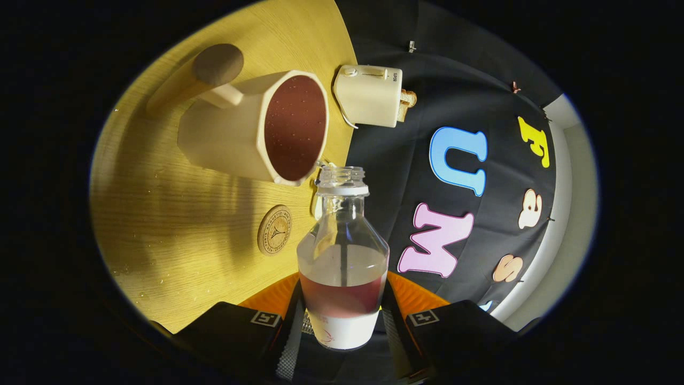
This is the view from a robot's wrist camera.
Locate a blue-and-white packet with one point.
can't see any blue-and-white packet
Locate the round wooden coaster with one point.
(x=274, y=230)
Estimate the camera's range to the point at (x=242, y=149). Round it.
roughly 3 inches
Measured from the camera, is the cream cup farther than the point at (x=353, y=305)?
no
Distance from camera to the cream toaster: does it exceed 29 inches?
no
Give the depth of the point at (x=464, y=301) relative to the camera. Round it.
roughly 3 inches
